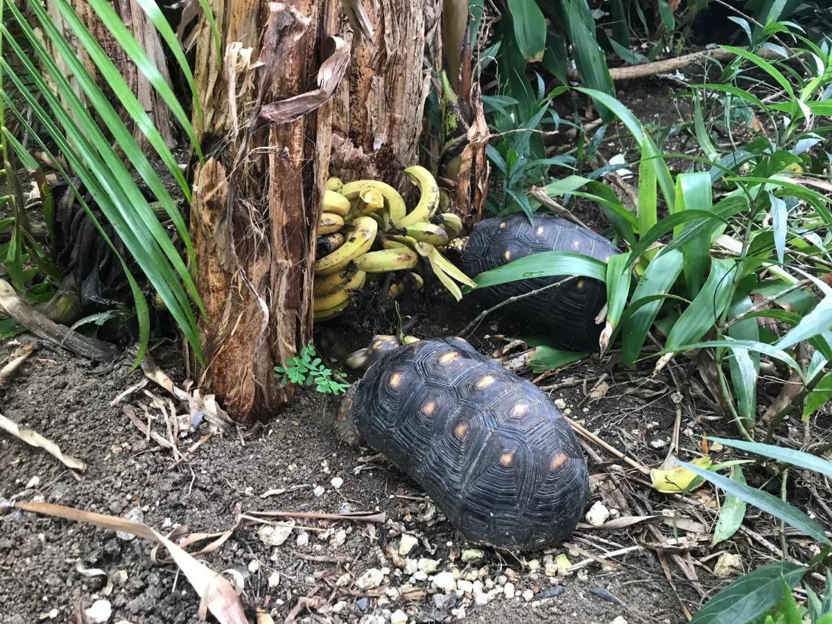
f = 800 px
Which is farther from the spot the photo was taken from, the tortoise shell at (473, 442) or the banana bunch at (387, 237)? the banana bunch
